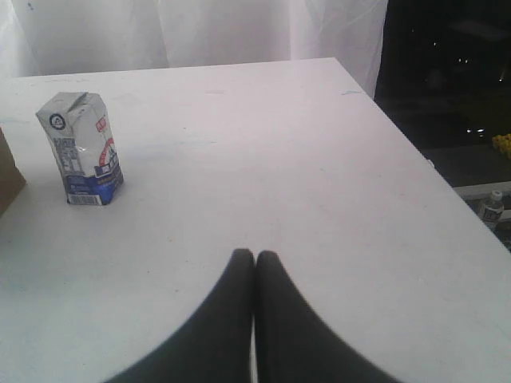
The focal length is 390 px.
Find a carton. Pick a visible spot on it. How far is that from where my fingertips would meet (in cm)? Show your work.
Where the fingertips would meet: pixel (252, 277), depth ≈ 12.0 cm
Carton: pixel (79, 149), depth ≈ 36.2 cm
Ahead = object depth - fingertip depth = 36.2 - 12.0 = 24.2 cm
Right of the fingertips ≈ -16.0 cm
Down from the fingertips ≈ -5.3 cm
Straight-line distance = sqrt(ahead^2 + right^2 + down^2) = sqrt(24.2^2 + (-16.0)^2 + (-5.3)^2) = 29.5 cm
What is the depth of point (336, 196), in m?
0.392
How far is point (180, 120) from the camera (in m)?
0.544
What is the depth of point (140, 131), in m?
0.524
